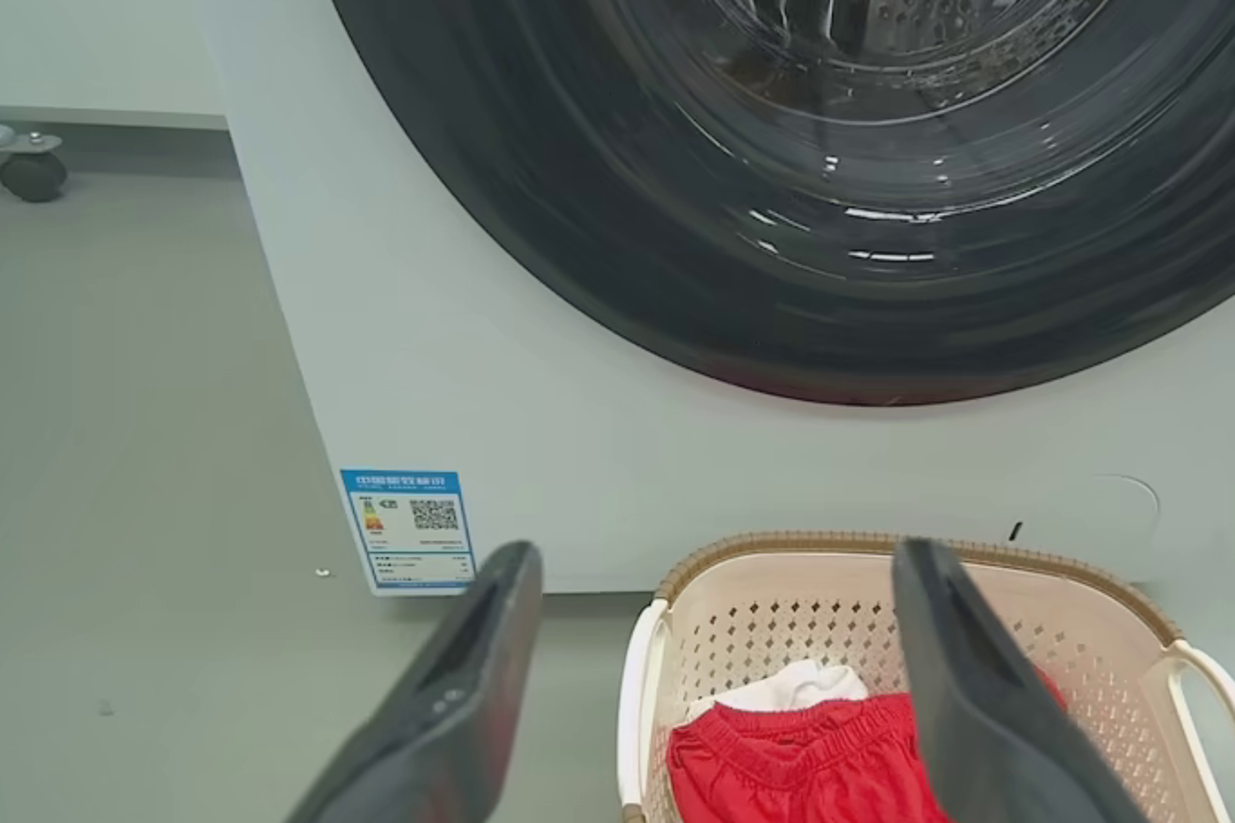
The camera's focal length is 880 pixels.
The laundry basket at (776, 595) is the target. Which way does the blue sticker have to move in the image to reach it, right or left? Right.
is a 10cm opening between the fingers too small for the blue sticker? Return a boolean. False
